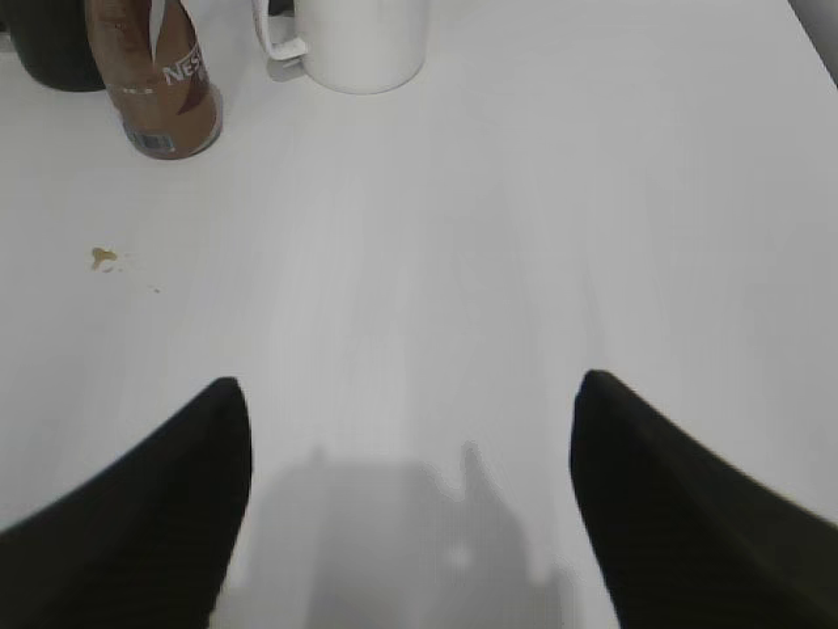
- the white mug offset from fingertips: Left: 3 cm; up: 5 cm; forward: 32 cm.
- the bottle at <144, 42> offset from fingertips: Left: 13 cm; up: 5 cm; forward: 25 cm.
